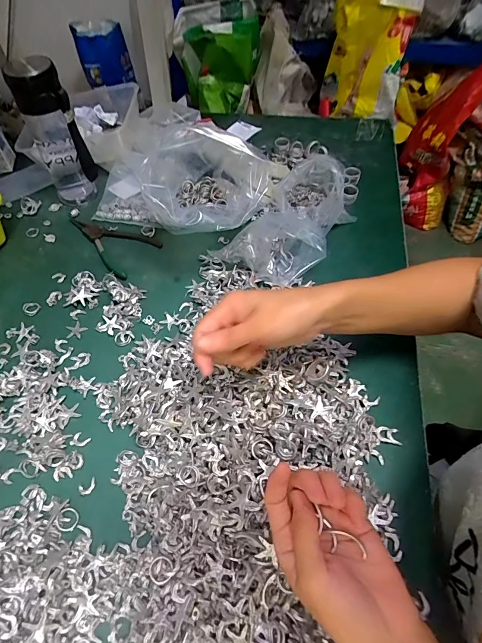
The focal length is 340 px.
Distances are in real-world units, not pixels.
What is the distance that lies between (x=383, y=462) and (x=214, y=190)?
0.459 meters

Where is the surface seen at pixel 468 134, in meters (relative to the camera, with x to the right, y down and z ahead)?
(0.883, -0.711, 1.544)

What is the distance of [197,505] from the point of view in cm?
28.7

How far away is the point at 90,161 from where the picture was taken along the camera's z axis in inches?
22.04

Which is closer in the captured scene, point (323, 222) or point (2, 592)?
point (2, 592)

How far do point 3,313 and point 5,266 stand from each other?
9.9cm

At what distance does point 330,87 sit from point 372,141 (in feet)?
3.147

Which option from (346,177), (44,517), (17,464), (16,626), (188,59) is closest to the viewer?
(16,626)

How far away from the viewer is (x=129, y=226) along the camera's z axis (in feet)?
1.850

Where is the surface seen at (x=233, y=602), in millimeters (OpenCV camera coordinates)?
(-6, 237, 253)

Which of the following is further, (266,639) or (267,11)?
(267,11)

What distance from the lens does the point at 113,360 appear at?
0.413 meters

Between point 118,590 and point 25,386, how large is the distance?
0.248 meters

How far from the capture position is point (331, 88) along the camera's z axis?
4.944ft

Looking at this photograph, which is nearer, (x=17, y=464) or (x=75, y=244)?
(x=17, y=464)

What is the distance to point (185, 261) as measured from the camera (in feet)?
1.724

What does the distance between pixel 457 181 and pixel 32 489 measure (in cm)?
185.0

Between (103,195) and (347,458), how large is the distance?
576 millimetres

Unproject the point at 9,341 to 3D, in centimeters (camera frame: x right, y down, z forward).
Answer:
(-30.8, 2.9, 42.2)

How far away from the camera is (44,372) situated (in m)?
0.391

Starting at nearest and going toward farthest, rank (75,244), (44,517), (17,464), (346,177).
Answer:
1. (44,517)
2. (17,464)
3. (75,244)
4. (346,177)

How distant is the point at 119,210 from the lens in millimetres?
575

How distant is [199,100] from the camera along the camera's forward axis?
1553 millimetres
